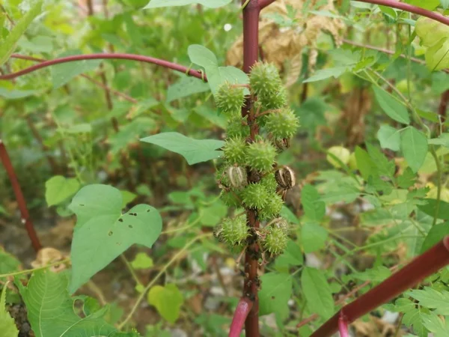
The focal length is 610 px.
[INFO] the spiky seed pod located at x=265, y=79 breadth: 2.1 cm
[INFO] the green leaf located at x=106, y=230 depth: 42.3 cm
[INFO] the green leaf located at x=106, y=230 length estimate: 7.8 cm
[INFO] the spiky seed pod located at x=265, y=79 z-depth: 41.2 cm
